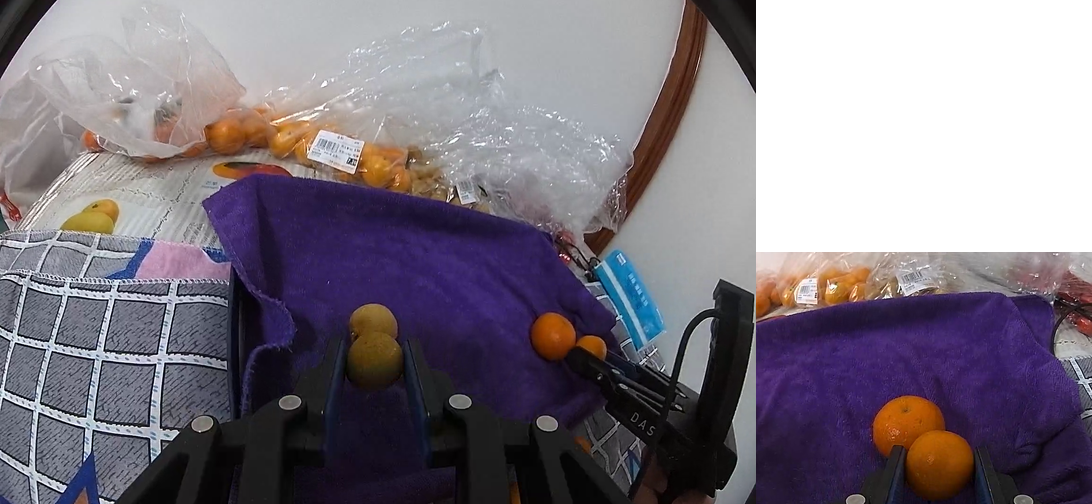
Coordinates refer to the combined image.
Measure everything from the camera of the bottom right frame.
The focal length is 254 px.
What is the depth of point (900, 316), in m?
0.236
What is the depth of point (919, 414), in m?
0.135
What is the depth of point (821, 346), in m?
0.236
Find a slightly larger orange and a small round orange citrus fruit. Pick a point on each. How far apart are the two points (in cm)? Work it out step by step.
Slightly larger orange: at (908, 423), depth ≈ 13.2 cm
Small round orange citrus fruit: at (940, 464), depth ≈ 10.0 cm
Difference across the image ≈ 2.1 cm
Depth difference = 13.2 - 10.0 = 3.2 cm
Straight-line distance = √(difference across the image² + depth difference²) = √(2.1² + 3.2²) = 3.8 cm
